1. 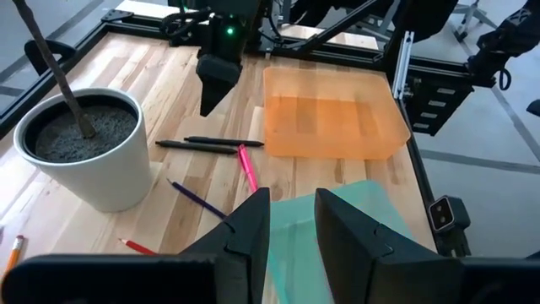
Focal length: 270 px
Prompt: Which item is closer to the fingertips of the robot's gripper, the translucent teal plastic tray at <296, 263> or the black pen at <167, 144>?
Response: the translucent teal plastic tray

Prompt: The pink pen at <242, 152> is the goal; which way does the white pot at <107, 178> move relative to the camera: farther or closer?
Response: farther

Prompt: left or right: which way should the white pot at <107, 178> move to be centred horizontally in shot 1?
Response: right

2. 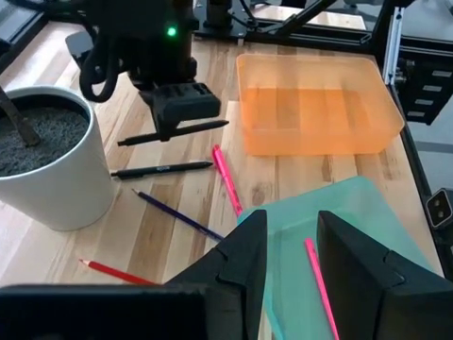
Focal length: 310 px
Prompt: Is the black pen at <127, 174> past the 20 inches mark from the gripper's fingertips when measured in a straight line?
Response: no

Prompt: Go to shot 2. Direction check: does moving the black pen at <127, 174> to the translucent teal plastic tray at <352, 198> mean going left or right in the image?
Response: right

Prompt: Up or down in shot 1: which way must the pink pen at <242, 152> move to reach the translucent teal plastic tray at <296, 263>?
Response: down

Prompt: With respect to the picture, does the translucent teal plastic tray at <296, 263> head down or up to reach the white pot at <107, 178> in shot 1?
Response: up

